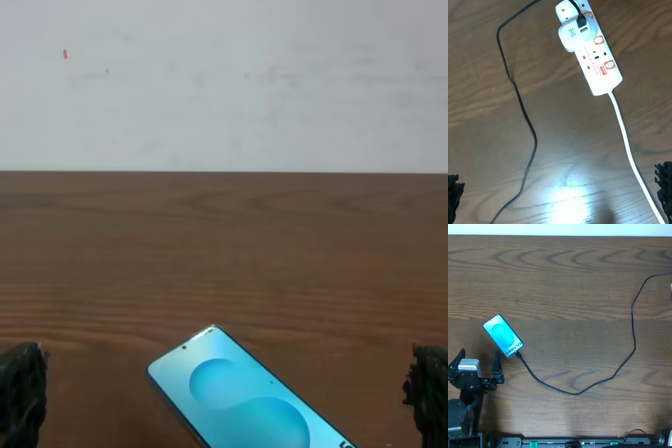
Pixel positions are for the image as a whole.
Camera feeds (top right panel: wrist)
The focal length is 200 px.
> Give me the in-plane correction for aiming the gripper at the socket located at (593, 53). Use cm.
8.2 cm right / 1.0 cm up
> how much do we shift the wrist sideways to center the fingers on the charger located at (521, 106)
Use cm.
6.7 cm left
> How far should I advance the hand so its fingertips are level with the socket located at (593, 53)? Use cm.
~34.1 cm
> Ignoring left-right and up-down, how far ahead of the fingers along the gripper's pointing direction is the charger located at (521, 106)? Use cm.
~34.5 cm
